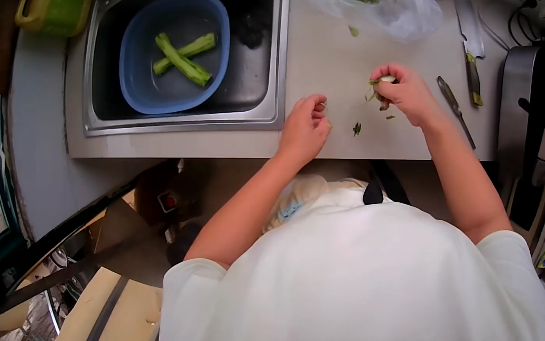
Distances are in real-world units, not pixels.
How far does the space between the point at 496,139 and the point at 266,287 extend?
2.108 ft

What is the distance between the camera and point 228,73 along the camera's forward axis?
602mm

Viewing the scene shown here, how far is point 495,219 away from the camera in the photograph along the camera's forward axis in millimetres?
239

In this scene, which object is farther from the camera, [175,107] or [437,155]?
[175,107]

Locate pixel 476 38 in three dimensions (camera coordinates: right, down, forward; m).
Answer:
(0.470, -0.320, 0.349)

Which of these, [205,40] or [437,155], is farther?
[205,40]

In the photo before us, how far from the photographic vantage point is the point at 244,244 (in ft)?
1.065

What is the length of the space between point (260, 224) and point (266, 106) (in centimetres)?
22.0

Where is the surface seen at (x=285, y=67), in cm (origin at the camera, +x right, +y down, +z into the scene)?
(2.0, -19.0, 41.8)

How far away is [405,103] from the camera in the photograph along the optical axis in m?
0.296

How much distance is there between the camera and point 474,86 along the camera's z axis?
376 mm

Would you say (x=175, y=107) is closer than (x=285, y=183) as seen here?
No

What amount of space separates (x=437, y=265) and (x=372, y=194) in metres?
0.166

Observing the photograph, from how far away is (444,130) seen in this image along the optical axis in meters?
0.273

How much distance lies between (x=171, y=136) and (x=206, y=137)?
0.275ft

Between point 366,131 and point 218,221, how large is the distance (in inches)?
12.59

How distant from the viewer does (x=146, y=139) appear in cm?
44.7

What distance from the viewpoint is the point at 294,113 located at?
36.9 centimetres

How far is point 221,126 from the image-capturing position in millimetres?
451

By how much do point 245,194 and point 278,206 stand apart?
0.329 feet

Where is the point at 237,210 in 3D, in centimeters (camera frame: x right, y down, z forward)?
(-5.2, 5.7, 34.8)
